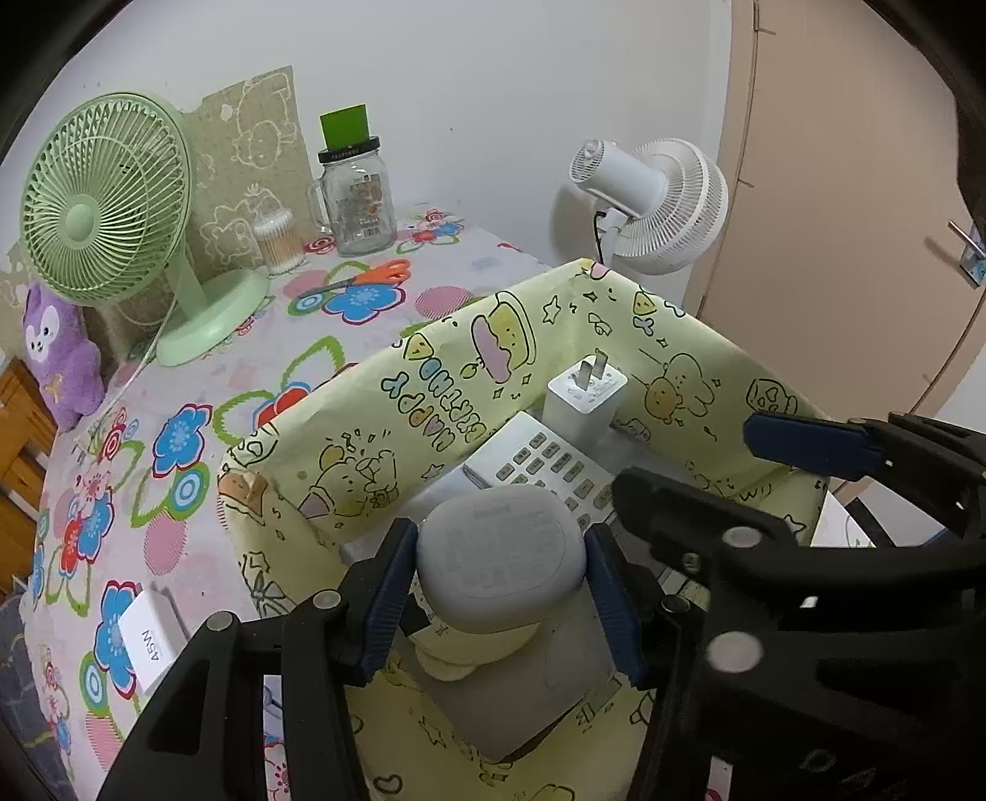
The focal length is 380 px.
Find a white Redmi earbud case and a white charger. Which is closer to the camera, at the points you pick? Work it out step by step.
White Redmi earbud case: at (501, 554), depth ≈ 10.4 cm
White charger: at (583, 396), depth ≈ 18.1 cm
Compare the depths: 10.4 < 18.1
Answer: white Redmi earbud case
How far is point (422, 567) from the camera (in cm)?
10.3
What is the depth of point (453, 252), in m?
0.389
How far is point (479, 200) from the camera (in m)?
0.577
